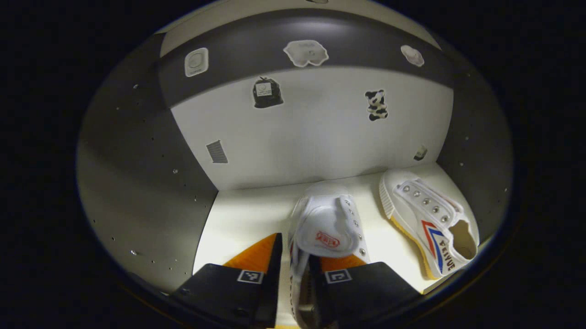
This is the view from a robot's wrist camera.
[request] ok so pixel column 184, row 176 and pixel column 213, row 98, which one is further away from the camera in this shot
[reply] pixel column 184, row 176
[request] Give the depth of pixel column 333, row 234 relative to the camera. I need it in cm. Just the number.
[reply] 12.0
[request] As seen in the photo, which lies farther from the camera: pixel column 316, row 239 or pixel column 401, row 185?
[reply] pixel column 401, row 185
